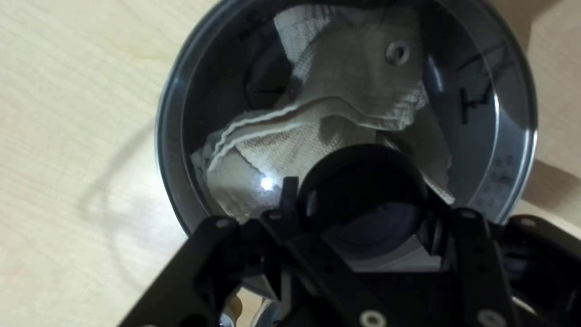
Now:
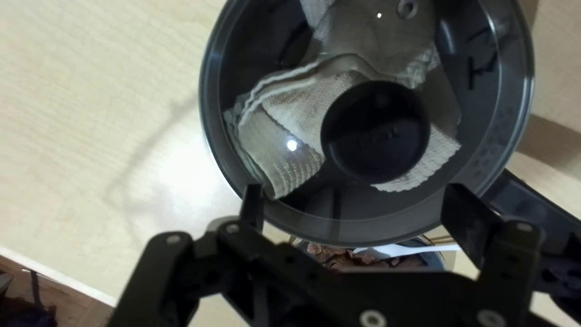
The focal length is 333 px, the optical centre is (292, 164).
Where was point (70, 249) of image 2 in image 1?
[18, 305]
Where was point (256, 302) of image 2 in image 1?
on the gripper
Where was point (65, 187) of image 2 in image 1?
[11, 238]
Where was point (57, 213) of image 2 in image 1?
[3, 266]
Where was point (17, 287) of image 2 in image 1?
out of view
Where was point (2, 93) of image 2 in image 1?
out of view
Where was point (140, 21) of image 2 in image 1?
[96, 58]
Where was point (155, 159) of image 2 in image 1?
[114, 205]
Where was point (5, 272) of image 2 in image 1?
out of view
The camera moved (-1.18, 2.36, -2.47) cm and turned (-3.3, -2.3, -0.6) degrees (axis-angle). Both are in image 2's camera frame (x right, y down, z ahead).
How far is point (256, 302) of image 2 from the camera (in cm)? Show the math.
In image 1: it moves with the camera, so can't triangulate
Depth by eye ≈ 9.7 cm
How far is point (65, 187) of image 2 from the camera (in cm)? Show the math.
In image 1: (11, 238)
Lens distortion: small
With the camera's turn undone = (11, 238) rotated by (3.3, 2.3, 0.6) degrees = (35, 213)
Parallax in x = 35 - 65 = -30 px
Pixels from centre = 35 - 292 = -257 px
Depth = (focal length · move right - pixels from centre · move ahead) / parallax = (333 · (-1.18) - (-257) · (-2.47)) / (-30) = (-392.94 - 634.79) / (-30) = -1027.73 / (-30) = 34.3 cm
